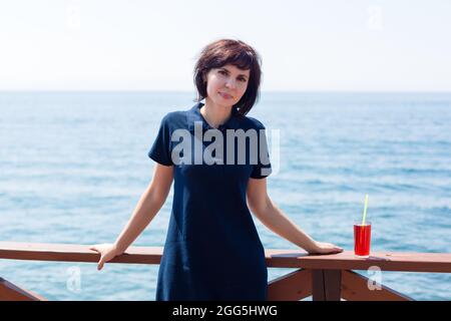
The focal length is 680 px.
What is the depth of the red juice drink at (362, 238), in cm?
212.9
